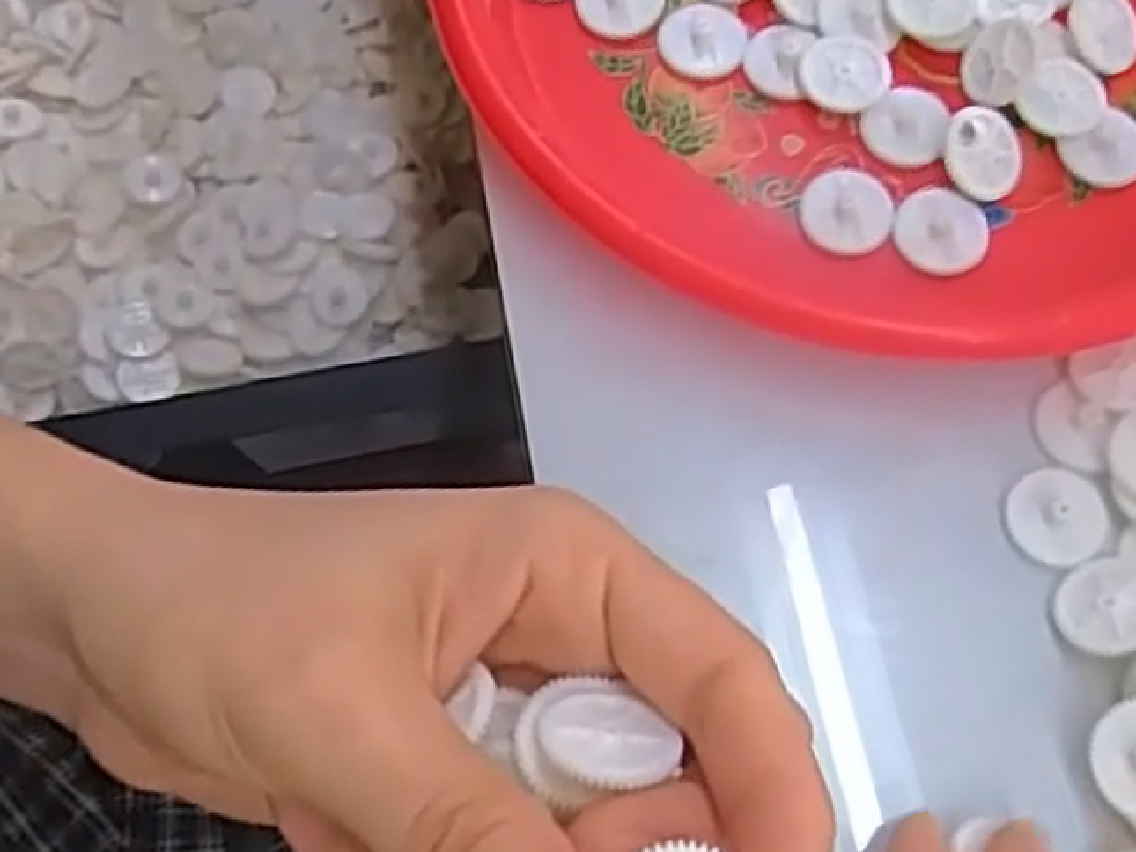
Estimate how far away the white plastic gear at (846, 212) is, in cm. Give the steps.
Opposite edges: (798, 212), (895, 212)
Actual size ≈ 2.3 cm
Apparent size = 895 - 798 = 97 px
Focal length ≈ 1280 px
Distance from the camera = focal length · actual size / apparent size = 1280 · 2.3 / 97 = 30.4 cm
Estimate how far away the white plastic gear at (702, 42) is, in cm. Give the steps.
Opposite edges: (656, 42), (747, 42)
Actual size ≈ 2.3 cm
Apparent size = 747 - 656 = 91 px
Distance from the camera = focal length · actual size / apparent size = 1280 · 2.3 / 91 = 32.4 cm
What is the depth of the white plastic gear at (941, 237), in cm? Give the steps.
Opposite edges: (892, 232), (990, 232)
Actual size ≈ 2.3 cm
Apparent size = 990 - 892 = 98 px
Distance from the camera = focal length · actual size / apparent size = 1280 · 2.3 / 98 = 30.0 cm
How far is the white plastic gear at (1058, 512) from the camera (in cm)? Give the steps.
Opposite edges: (1003, 519), (1110, 519)
Actual size ≈ 2.3 cm
Apparent size = 1110 - 1003 = 107 px
Distance from the camera = focal length · actual size / apparent size = 1280 · 2.3 / 107 = 27.5 cm
